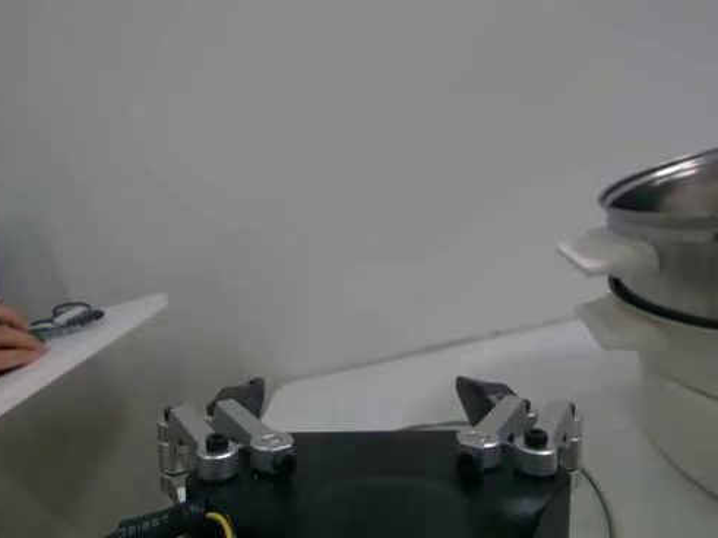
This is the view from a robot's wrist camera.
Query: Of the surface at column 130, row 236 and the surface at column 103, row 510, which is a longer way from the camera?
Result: the surface at column 103, row 510
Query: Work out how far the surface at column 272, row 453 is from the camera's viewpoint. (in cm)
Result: ~15.8 centimetres
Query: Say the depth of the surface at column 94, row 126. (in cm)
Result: ~73.5 centimetres
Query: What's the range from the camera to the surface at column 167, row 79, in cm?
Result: ~70.4 centimetres
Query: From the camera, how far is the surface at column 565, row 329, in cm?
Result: ~68.3 centimetres
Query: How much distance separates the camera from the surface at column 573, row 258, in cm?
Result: ~37.1 centimetres
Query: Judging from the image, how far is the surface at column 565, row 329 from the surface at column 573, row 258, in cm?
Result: ~35.0 centimetres
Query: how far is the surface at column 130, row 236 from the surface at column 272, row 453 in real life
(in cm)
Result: ~71.0 centimetres
